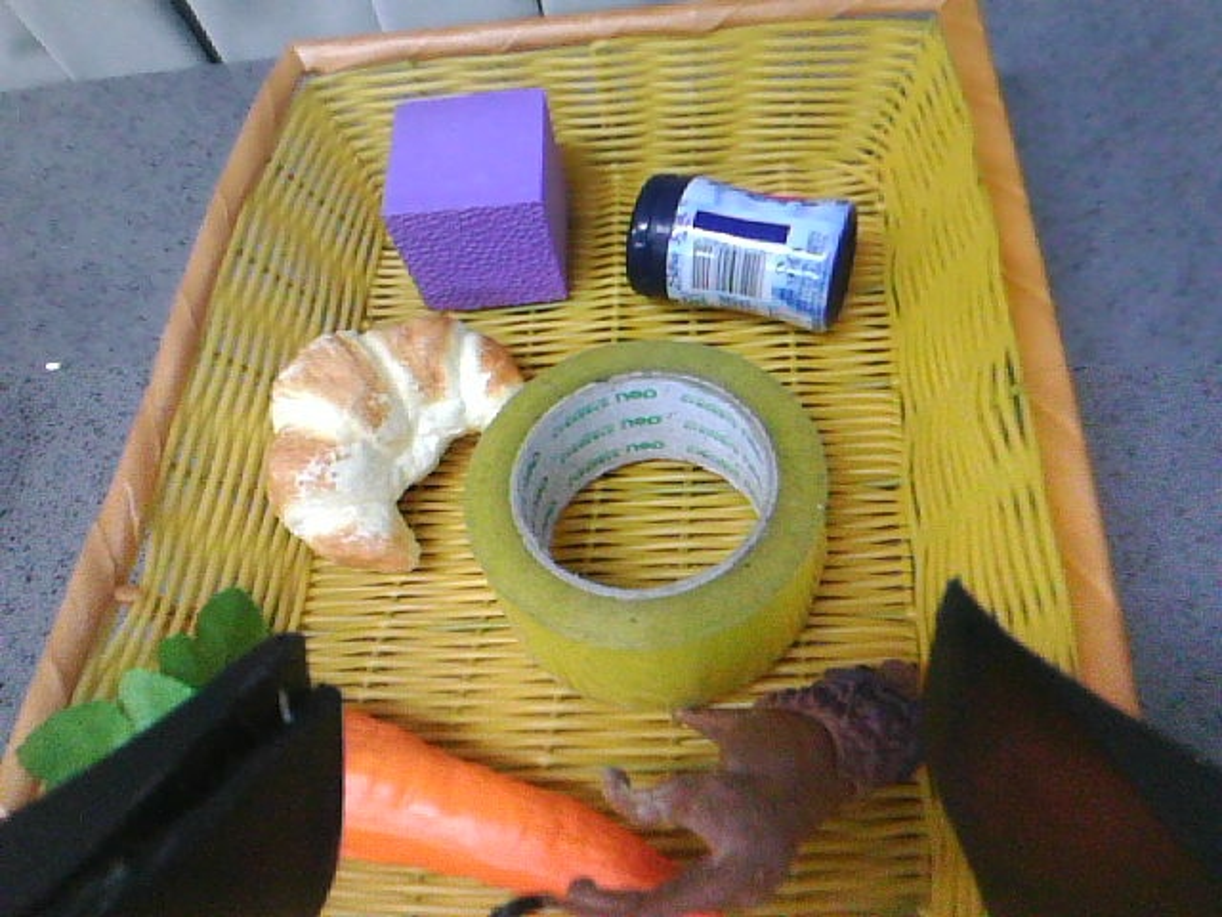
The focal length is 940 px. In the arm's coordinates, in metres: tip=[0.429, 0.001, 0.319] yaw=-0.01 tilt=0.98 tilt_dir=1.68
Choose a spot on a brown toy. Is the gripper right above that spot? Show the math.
Brown toy: at (783, 784)
Spot straight below the gripper: (726, 894)
Gap right in the image ≈ 0.016 m
Gap up in the image ≈ 0.025 m
Image right, in the arm's axes = (cos(yaw), sin(yaw)) = (cos(-0.01), sin(-0.01)) = (1.000, -0.010)
Image up, in the arm's axes = (-sin(yaw), cos(yaw)) = (0.010, 1.000)
Move = gap right * image right + gap up * image up = 0.016 * (1.000, -0.010) + 0.025 * (0.010, 1.000) = (0.016, 0.025) m
Target = tip + move = (0.429, 0.001) + (0.016, 0.025) = (0.445, 0.026) m
Length of the move = sqrt(0.016^2 + 0.025^2) = 0.030 m
Lined up (within 0.02 m)? 0.030 >= 0.02, so no
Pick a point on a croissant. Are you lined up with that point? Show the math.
Croissant: at (373, 461)
Spot straight below the gripper: (726, 894)
Gap right in the image ≈ -0.110 m
Gap up in the image ≈ 0.138 m
Image right, in the arm's axes = (cos(yaw), sin(yaw)) = (cos(-0.01), sin(-0.01)) = (1.000, -0.010)
Image up, in the arm's axes = (-sin(yaw), cos(yaw)) = (0.010, 1.000)
Move = gap right * image right + gap up * image up = -0.110 * (1.000, -0.010) + 0.138 * (0.010, 1.000) = (-0.109, 0.139) m
Target = tip + move = (0.429, 0.001) + (-0.109, 0.139) = (0.320, 0.140) m
Length of the move = sqrt((-0.109)^2 + 0.139^2) = 0.177 m
Lined up (within 0.02 m)? 0.177 >= 0.02, so no
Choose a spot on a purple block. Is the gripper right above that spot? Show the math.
Purple block: at (474, 197)
Spot straight below the gripper: (726, 894)
Gap right in the image ≈ -0.069 m
Gap up in the image ≈ 0.222 m
Image right, in the arm's axes = (cos(yaw), sin(yaw)) = (cos(-0.01), sin(-0.01)) = (1.000, -0.010)
Image up, in the arm's axes = (-sin(yaw), cos(yaw)) = (0.010, 1.000)
Move = gap right * image right + gap up * image up = -0.069 * (1.000, -0.010) + 0.222 * (0.010, 1.000) = (-0.067, 0.223) m
Target = tip + move = (0.429, 0.001) + (-0.067, 0.223) = (0.362, 0.224) m
Length of the move = sqrt((-0.067)^2 + 0.223^2) = 0.233 m
Lined up (within 0.02 m)? 0.233 >= 0.02, so no
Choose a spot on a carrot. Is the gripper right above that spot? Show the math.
Carrot: at (480, 812)
Spot straight below the gripper: (726, 894)
Gap right in the image ≈ -0.067 m
Gap up in the image ≈ 0.024 m
Image right, in the arm's axes = (cos(yaw), sin(yaw)) = (cos(-0.01), sin(-0.01)) = (1.000, -0.010)
Image up, in the arm's axes = (-sin(yaw), cos(yaw)) = (0.010, 1.000)
Move = gap right * image right + gap up * image up = -0.067 * (1.000, -0.010) + 0.024 * (0.010, 1.000) = (-0.067, 0.025) m
Target = tip + move = (0.429, 0.001) + (-0.067, 0.025) = (0.362, 0.026) m
Length of the move = sqrt((-0.067)^2 + 0.025^2) = 0.072 m
Lined up (within 0.02 m)? 0.072 >= 0.02, so no
